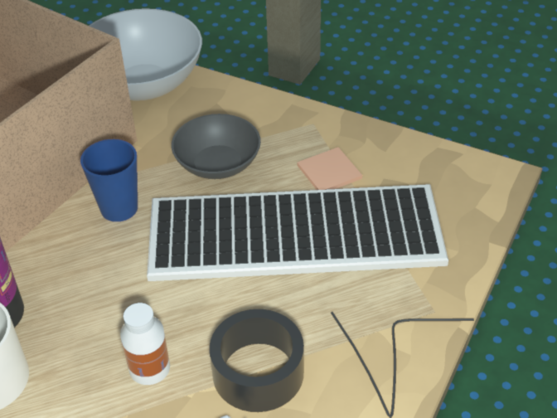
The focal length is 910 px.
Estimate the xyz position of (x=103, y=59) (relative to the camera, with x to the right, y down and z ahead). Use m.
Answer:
(-0.218, -0.186, 1.128)

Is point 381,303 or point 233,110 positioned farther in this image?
point 233,110

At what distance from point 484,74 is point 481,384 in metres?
1.078

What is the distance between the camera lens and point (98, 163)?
3.733 feet

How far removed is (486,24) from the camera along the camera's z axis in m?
2.824

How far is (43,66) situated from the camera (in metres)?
1.274

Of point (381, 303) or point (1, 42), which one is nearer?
point (381, 303)

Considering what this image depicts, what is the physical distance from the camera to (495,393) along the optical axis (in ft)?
6.198

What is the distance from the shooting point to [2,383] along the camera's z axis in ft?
3.079

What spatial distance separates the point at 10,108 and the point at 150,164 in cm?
24.7

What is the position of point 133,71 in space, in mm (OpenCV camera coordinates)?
(-219, -207, 1365)

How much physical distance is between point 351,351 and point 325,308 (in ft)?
0.215

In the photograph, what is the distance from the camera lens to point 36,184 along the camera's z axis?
111.6cm

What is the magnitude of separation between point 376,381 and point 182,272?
26.3 centimetres

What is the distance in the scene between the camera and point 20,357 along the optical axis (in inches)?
37.79

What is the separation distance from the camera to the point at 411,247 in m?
1.086
